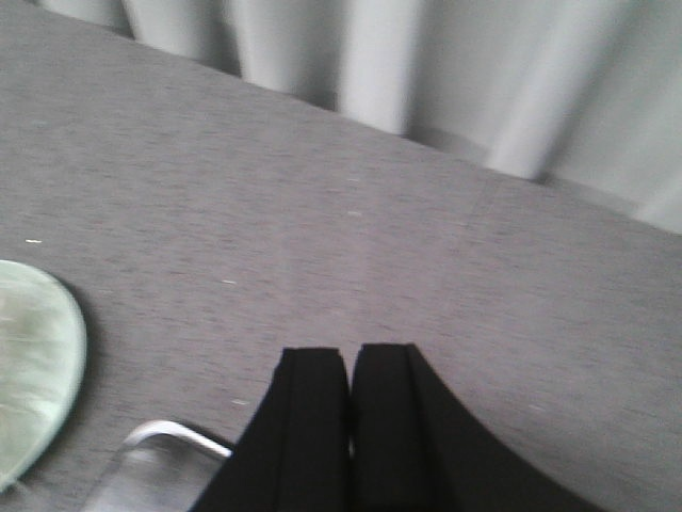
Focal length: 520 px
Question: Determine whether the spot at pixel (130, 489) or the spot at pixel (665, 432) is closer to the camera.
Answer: The spot at pixel (130, 489)

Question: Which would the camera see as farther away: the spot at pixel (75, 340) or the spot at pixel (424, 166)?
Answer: The spot at pixel (424, 166)

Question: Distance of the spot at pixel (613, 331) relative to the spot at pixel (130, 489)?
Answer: About 34.8cm

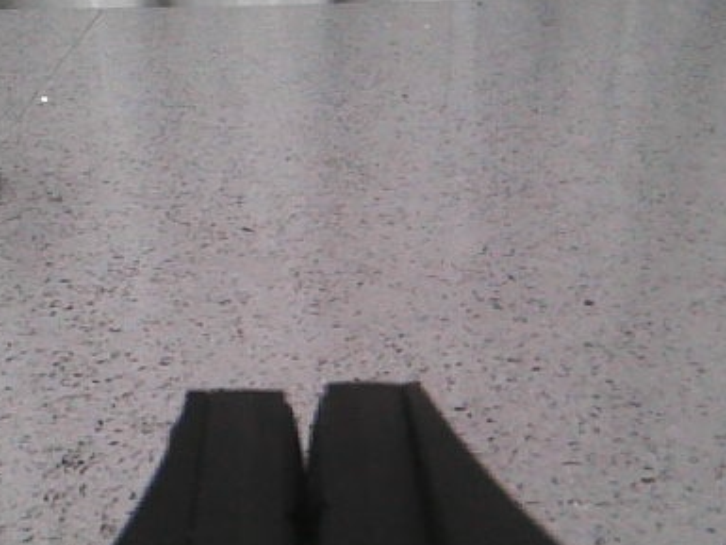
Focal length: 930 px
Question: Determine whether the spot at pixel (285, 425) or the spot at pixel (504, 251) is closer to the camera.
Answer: The spot at pixel (285, 425)

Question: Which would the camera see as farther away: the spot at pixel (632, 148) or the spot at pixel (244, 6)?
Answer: The spot at pixel (244, 6)

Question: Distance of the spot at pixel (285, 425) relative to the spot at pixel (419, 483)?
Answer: About 1.6cm

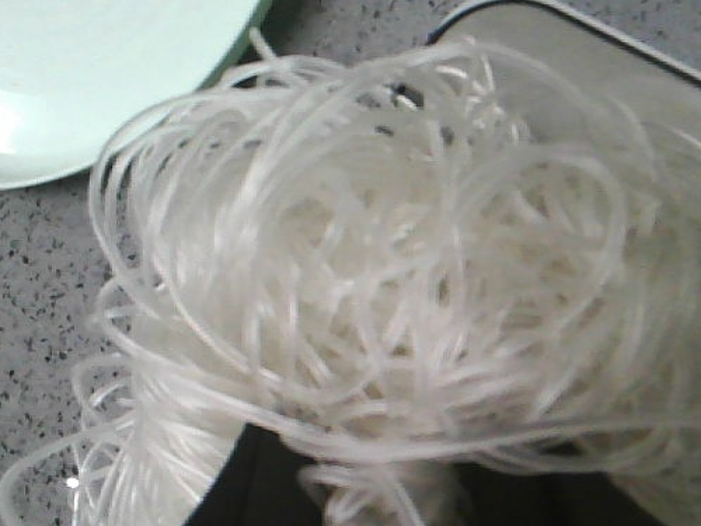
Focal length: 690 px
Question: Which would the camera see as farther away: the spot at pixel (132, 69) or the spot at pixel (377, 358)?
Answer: The spot at pixel (132, 69)

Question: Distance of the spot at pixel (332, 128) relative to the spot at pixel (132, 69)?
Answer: About 12.8cm

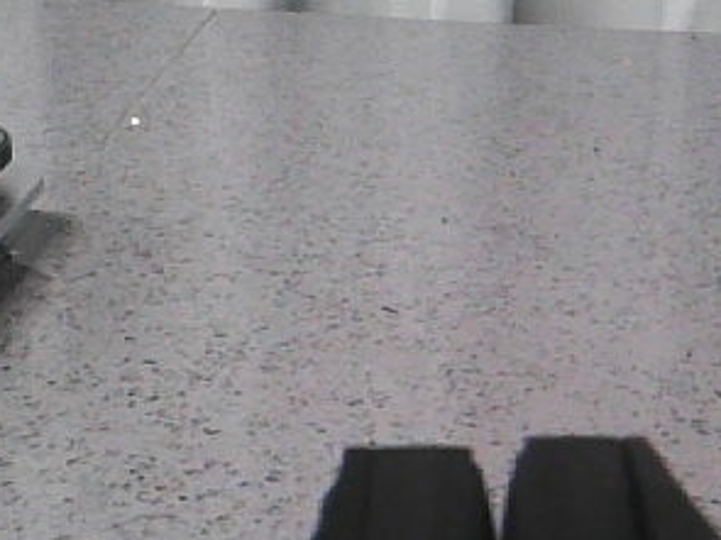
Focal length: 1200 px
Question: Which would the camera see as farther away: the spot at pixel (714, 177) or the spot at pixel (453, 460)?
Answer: The spot at pixel (714, 177)

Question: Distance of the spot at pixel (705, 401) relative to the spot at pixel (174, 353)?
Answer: About 14.7cm

